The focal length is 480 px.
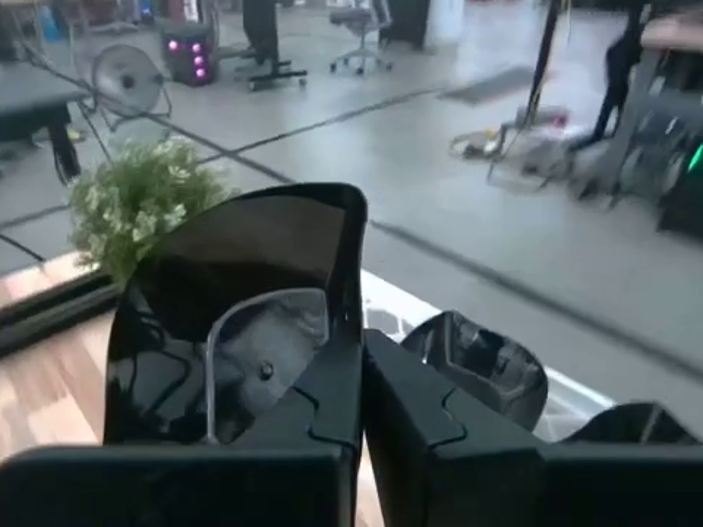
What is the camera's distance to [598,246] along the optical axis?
2381mm

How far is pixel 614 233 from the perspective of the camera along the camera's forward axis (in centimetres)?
246.7

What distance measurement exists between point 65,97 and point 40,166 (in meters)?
2.558

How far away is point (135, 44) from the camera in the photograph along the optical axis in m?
4.205

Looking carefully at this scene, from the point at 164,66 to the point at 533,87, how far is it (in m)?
3.318

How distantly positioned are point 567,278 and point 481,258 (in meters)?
0.374

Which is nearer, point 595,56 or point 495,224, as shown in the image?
point 495,224

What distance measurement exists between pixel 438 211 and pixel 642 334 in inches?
44.60

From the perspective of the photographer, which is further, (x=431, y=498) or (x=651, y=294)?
(x=651, y=294)

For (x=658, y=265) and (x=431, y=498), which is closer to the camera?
(x=431, y=498)

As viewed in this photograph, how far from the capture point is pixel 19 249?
219.6 centimetres

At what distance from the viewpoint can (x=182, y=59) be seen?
14.491 ft

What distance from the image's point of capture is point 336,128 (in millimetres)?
3697

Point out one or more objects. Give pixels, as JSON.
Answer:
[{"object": "square plate", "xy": [235, 316]}]

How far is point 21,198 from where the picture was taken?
2622mm

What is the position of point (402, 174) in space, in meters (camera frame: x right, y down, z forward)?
(0.310, -0.554, 3.025)

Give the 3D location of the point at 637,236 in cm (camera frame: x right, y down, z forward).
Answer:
(140.7, -13.3, 245.5)

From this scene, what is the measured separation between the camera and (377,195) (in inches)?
110.36
